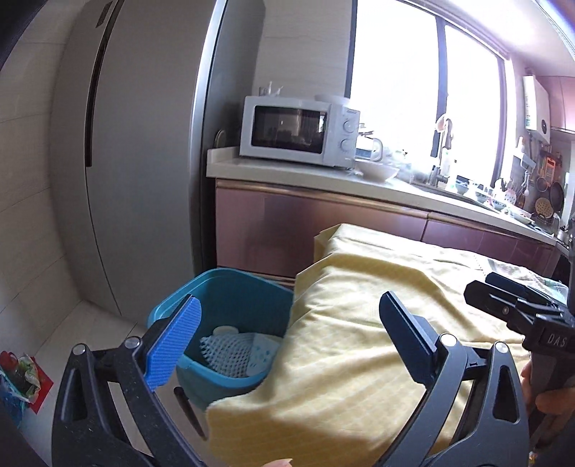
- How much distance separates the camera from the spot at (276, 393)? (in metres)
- Depth: 0.141 metres.
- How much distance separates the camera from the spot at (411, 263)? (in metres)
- Depth: 0.366 metres.
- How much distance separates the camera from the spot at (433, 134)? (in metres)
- Depth: 1.144 metres.
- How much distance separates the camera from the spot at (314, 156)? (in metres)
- Depth: 0.791 metres.
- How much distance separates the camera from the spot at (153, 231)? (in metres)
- Depth: 0.633 metres.
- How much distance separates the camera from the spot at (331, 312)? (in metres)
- Depth: 0.237 metres.
